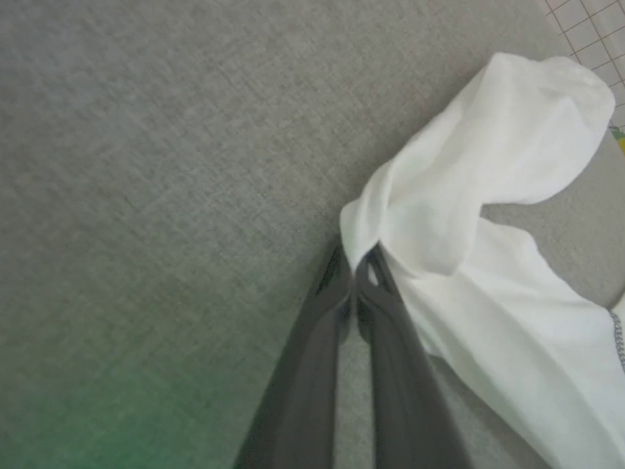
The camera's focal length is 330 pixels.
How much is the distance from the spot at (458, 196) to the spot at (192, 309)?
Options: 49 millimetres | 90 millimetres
90 millimetres
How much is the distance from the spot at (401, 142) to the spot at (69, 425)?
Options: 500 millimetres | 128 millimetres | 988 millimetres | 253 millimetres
128 millimetres
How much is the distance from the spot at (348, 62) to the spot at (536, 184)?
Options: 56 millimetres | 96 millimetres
96 millimetres
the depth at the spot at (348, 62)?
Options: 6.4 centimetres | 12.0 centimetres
12.0 centimetres
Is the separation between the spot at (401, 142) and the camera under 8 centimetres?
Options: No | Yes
No
